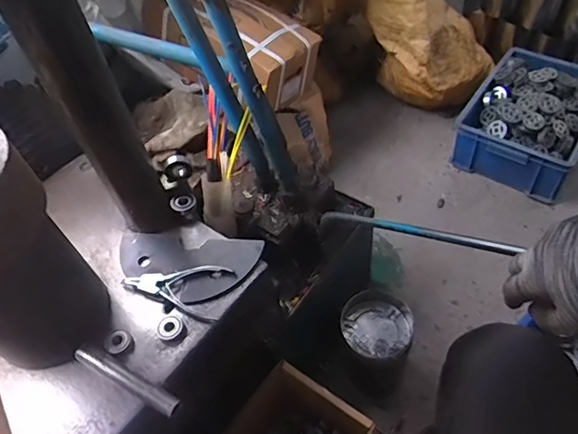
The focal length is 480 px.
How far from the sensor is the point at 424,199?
4.141ft

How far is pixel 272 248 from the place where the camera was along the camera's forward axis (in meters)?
0.786

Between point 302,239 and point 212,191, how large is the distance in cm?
17.2

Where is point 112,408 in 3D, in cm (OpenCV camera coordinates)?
(-19.3, 21.1, 54.2)

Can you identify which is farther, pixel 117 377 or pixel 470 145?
pixel 470 145

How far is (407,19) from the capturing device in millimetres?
1208

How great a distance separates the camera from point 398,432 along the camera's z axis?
90.5cm

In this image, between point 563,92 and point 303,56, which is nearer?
point 303,56

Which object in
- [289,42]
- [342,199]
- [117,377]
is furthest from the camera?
[289,42]

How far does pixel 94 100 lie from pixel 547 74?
4.116 feet

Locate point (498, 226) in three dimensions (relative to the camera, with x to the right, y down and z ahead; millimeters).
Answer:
(544, 26, 1203)

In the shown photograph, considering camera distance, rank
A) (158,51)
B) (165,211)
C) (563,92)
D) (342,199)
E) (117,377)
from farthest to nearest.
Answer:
(563,92), (342,199), (158,51), (165,211), (117,377)

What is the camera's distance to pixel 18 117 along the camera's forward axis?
0.968 meters

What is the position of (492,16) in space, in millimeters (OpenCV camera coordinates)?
(667, -657, 1521)

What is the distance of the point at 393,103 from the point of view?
147.5 centimetres

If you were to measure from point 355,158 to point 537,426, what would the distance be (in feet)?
3.400

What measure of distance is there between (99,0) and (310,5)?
510 millimetres

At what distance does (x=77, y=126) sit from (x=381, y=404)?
0.751m

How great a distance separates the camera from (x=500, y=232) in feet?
3.927

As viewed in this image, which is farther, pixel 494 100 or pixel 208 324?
pixel 494 100

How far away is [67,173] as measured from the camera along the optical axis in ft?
2.633

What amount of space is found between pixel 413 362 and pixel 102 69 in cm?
79.6

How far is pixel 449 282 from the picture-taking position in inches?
43.69
